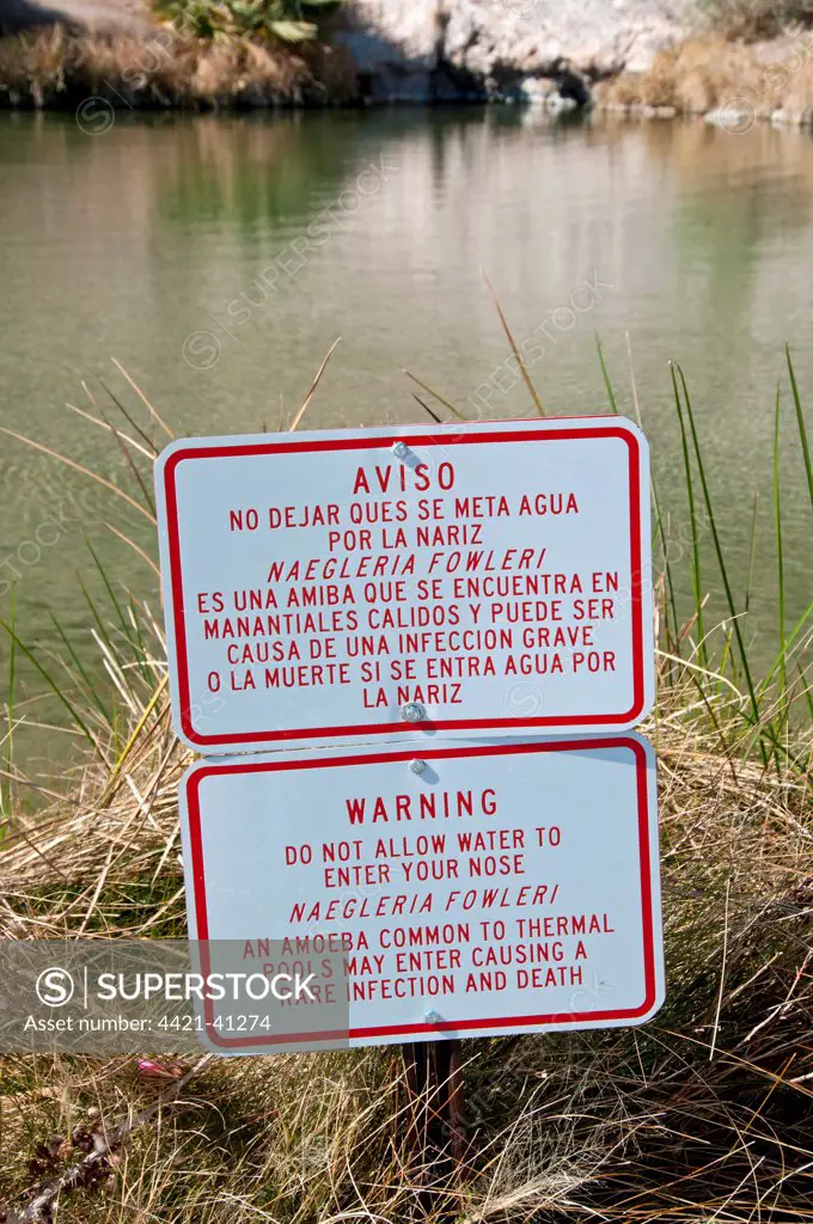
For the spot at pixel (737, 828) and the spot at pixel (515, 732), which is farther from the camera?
spot at pixel (737, 828)
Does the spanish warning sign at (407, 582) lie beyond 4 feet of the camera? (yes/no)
yes
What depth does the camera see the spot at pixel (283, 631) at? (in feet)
6.0
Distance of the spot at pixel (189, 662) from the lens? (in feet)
6.0
